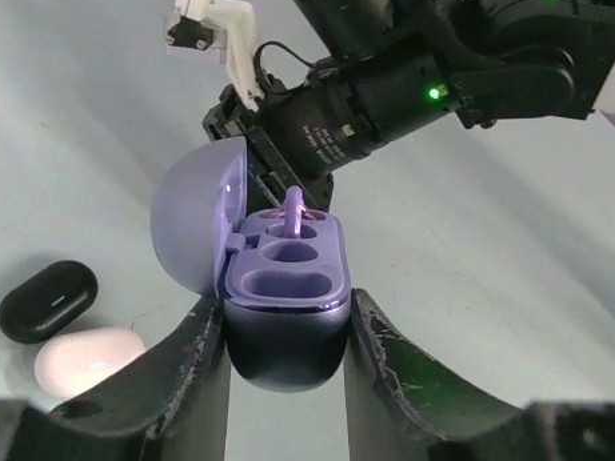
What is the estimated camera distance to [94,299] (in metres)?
0.388

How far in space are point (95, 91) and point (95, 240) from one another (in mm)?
152

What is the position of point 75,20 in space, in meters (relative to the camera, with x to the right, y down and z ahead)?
(-0.219, -0.198, 0.534)

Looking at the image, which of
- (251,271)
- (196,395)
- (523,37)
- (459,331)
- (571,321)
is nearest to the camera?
(196,395)

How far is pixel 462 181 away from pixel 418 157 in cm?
5.6

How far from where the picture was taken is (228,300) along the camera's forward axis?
0.381 ft

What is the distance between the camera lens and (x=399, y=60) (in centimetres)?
31.6

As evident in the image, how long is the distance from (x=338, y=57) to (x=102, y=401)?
285 mm

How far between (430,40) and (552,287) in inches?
15.15

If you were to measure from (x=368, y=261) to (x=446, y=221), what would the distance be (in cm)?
11.4

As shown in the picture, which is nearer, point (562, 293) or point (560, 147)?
point (562, 293)

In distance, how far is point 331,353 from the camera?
99 millimetres

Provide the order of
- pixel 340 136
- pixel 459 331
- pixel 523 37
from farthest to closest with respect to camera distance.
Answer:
pixel 459 331, pixel 340 136, pixel 523 37

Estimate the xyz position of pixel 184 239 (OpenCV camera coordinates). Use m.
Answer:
(-0.025, 0.002, 0.116)

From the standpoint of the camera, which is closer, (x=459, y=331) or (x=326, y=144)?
(x=326, y=144)

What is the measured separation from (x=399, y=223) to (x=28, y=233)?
1.065 ft

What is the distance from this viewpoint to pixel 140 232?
1.455ft

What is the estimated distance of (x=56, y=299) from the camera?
368 mm

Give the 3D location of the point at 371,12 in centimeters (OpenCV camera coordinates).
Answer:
(3.3, -11.4, 29.9)

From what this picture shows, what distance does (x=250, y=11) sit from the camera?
0.346m

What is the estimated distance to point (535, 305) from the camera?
0.569 m

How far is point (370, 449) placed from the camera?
1.25 inches

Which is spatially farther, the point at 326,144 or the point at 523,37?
the point at 326,144
